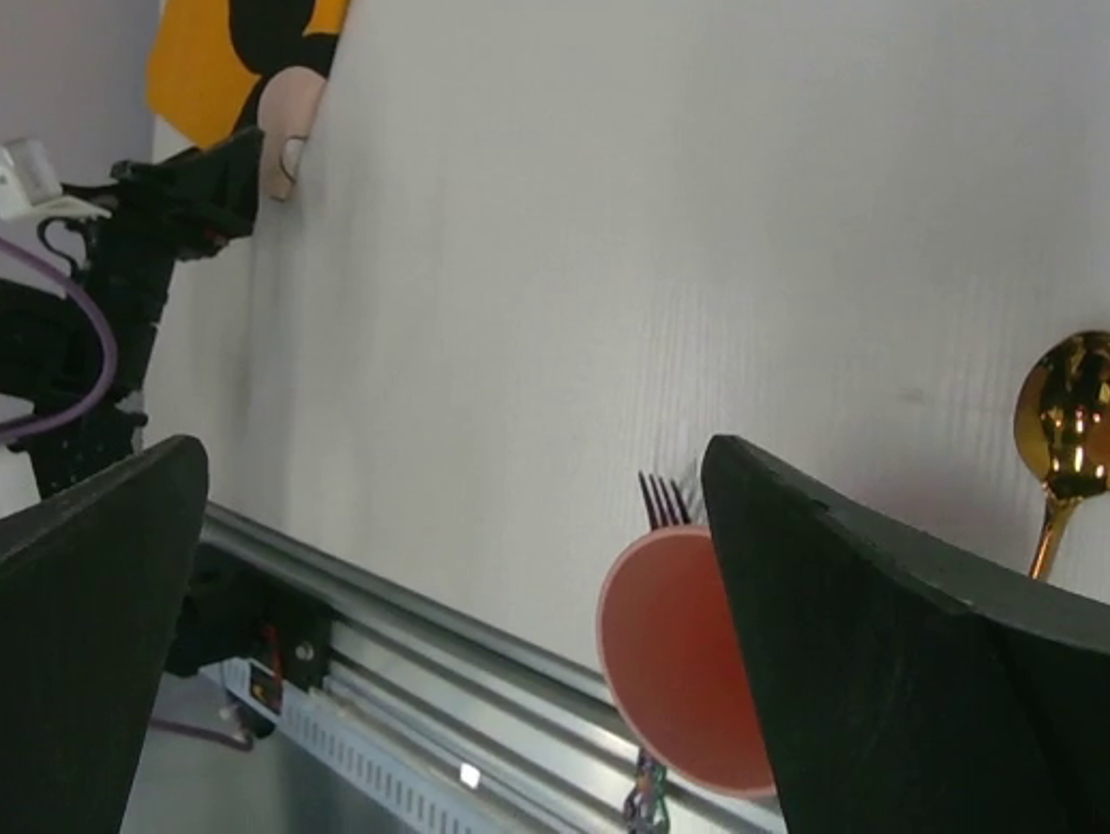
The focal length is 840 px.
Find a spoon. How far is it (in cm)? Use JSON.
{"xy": [1085, 425], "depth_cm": 27.8}
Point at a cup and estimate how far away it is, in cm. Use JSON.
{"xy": [667, 631], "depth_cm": 31.3}
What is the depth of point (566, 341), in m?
0.472
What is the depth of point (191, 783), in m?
0.772
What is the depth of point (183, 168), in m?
0.564
